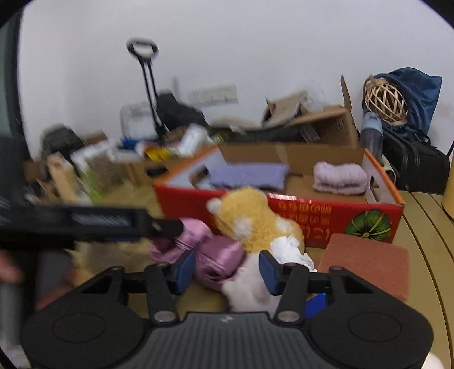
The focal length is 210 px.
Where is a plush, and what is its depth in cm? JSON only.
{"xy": [245, 218], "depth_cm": 19.1}
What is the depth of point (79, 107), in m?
1.177
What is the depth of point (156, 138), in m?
0.819
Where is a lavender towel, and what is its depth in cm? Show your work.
Pixel: (256, 174)
Edges: (209, 173), (285, 177)
Span in pixels = √((285 - 209)² + (177 - 173)²) = 76 px
True span ≈ 14.7 cm
Distance from the camera = focal length · true span / span in pixels = 210 · 14.7 / 76 = 40.6 cm
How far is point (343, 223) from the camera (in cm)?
20.6
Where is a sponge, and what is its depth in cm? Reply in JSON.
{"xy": [380, 263], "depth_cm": 15.9}
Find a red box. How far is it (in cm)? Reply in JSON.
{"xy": [372, 214], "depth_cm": 18.6}
